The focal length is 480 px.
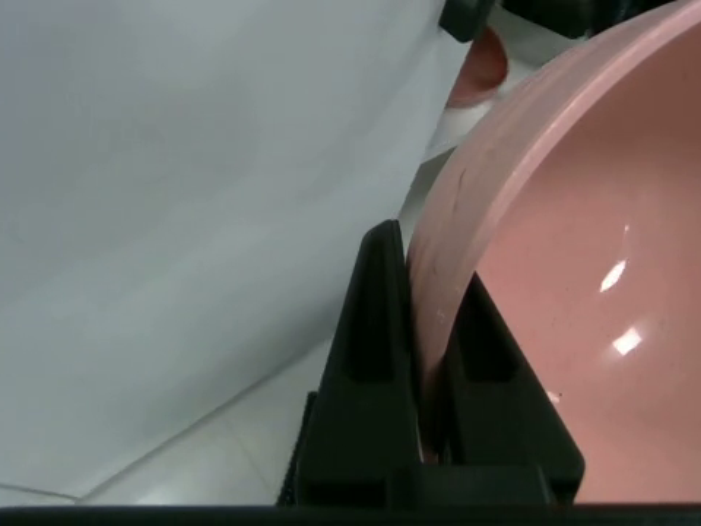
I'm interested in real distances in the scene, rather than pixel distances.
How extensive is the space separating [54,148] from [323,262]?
0.245 meters

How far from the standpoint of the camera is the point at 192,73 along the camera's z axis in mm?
170

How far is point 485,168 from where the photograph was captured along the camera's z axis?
0.286 ft

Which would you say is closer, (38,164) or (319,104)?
(38,164)

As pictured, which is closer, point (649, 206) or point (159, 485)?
point (649, 206)

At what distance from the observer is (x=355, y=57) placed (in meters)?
0.219

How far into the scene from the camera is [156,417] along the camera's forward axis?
0.419 meters

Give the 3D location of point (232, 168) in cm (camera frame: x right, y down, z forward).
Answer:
(-5.3, -4.3, 22.4)

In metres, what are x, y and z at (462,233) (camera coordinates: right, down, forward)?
(0.020, -0.005, 0.083)

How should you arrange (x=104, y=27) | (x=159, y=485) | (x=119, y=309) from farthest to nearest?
(x=159, y=485) → (x=119, y=309) → (x=104, y=27)

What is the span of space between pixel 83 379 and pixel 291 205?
0.156m

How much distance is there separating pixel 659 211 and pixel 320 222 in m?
0.217

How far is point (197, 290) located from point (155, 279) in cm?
3.9

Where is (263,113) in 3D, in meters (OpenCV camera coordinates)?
(-0.036, -0.063, 0.208)

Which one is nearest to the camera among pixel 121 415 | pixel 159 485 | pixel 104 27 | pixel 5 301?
pixel 104 27

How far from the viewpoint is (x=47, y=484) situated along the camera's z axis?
0.377m

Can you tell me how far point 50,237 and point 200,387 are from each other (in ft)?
0.902

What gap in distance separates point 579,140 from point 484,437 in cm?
9.5

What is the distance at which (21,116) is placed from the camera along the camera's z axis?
0.146 m

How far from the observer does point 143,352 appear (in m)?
0.309

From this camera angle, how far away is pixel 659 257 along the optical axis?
154 millimetres

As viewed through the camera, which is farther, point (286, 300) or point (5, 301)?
point (286, 300)

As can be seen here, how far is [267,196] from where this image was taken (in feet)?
0.858
